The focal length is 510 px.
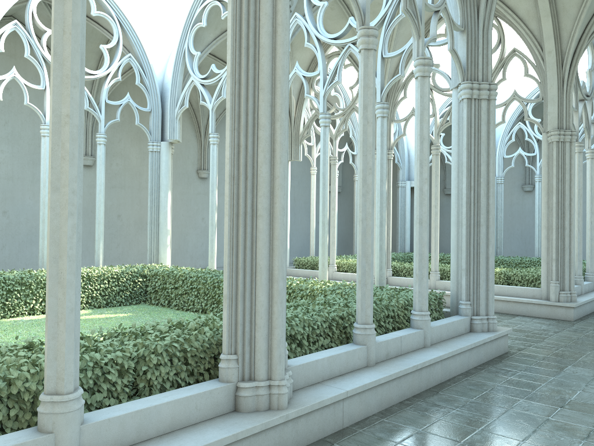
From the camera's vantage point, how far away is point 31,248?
15079 mm

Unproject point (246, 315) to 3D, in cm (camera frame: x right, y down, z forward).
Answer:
(-41, 75, 420)

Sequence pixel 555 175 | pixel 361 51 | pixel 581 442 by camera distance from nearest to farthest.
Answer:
1. pixel 581 442
2. pixel 361 51
3. pixel 555 175

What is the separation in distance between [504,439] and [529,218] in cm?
2135

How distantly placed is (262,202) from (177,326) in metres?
1.61

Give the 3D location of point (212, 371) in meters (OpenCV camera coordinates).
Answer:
(-0.74, 1.29, 4.49)

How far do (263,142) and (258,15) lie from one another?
3.45 ft

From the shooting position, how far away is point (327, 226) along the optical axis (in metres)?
9.79

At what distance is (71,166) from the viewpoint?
3157 millimetres

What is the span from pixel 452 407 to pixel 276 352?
7.47 ft

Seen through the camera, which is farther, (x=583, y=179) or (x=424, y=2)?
(x=583, y=179)

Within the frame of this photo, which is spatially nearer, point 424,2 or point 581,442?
point 581,442

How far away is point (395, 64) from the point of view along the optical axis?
13921mm

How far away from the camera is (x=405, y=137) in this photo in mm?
23864

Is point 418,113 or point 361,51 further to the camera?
point 418,113

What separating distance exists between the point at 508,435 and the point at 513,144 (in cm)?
2214

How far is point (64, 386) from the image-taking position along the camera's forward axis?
10.3ft

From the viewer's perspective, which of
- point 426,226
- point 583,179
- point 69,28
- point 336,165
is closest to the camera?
point 69,28

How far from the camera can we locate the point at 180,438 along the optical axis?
359 cm

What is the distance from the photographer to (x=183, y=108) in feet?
42.0

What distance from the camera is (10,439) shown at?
298 centimetres

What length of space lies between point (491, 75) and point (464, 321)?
12.1ft

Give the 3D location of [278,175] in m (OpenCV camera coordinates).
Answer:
(-0.16, -0.39, 4.24)
